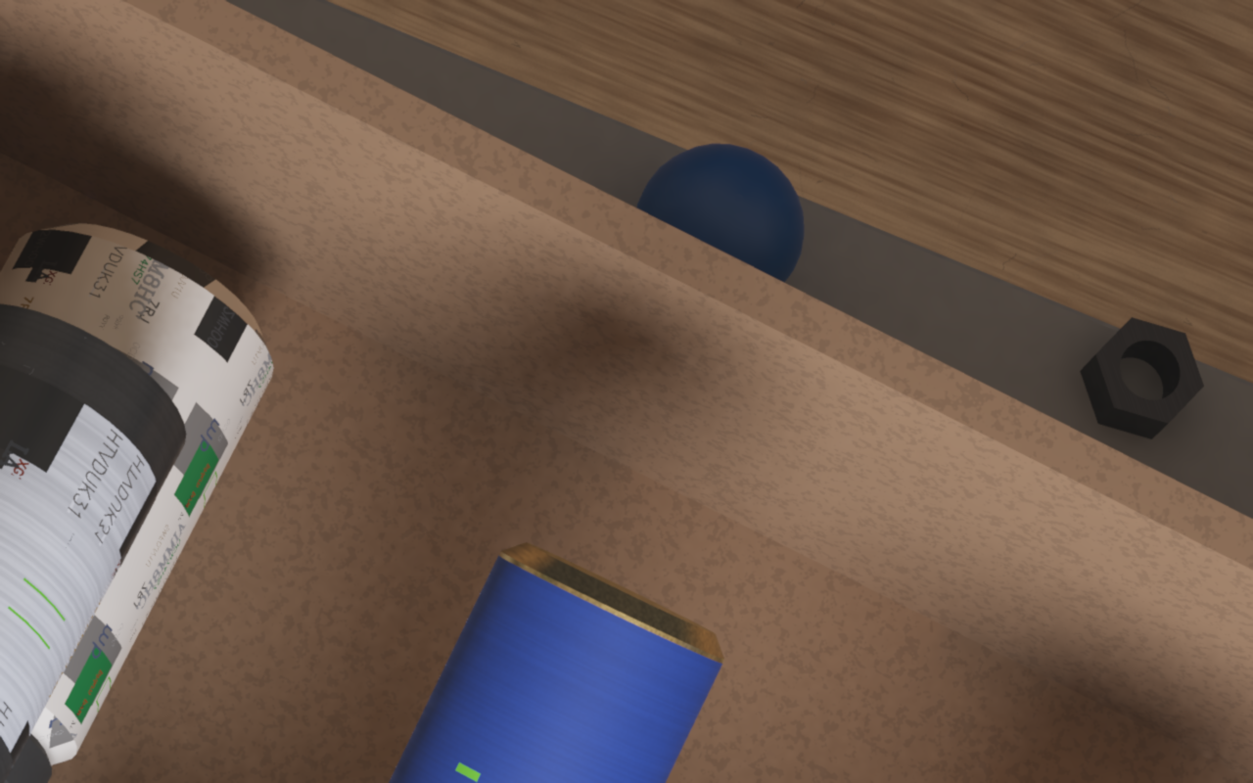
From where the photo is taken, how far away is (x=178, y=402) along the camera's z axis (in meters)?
0.972

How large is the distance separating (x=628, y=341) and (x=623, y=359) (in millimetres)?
12

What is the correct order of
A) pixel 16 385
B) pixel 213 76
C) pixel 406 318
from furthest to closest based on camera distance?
pixel 406 318 → pixel 213 76 → pixel 16 385

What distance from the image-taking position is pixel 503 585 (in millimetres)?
888

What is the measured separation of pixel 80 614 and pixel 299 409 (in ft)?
0.510

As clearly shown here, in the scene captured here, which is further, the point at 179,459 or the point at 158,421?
the point at 179,459

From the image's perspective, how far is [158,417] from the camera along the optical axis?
0.913 m

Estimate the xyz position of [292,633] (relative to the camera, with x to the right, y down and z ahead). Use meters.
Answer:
(-0.081, 0.059, 1.026)

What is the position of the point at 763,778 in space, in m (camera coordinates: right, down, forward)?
(0.034, 0.095, 1.039)

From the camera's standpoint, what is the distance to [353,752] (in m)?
1.019

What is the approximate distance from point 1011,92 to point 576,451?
3.177 feet

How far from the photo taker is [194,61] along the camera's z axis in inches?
37.58

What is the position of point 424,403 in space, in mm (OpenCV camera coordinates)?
(-50, 3, 1052)

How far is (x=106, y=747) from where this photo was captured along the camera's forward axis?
1.007 metres

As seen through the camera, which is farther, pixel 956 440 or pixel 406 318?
pixel 406 318

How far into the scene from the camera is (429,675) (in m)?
1.029

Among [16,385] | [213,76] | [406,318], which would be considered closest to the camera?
[16,385]

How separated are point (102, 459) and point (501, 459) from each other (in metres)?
0.171

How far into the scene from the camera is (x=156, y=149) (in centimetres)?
100.7

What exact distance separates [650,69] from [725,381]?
98.2 cm

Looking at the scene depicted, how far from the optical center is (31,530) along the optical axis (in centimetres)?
88.6

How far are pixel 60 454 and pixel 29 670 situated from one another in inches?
1.83
